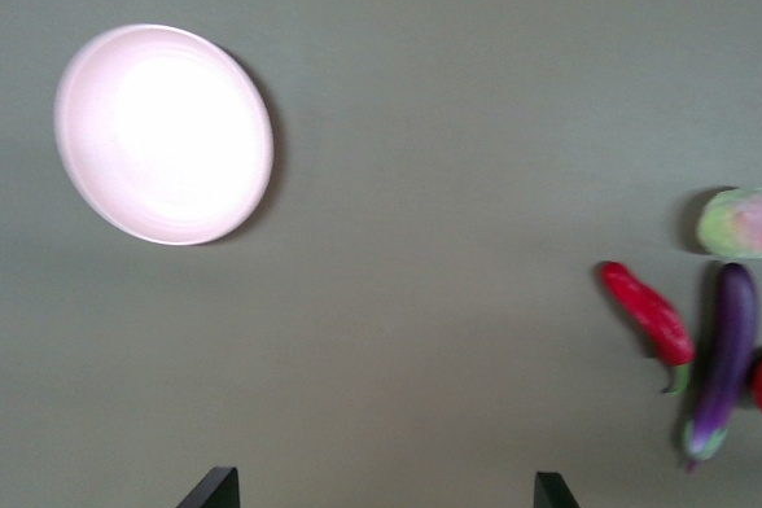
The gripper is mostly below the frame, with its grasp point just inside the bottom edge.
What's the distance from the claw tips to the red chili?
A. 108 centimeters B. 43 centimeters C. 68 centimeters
B. 43 centimeters
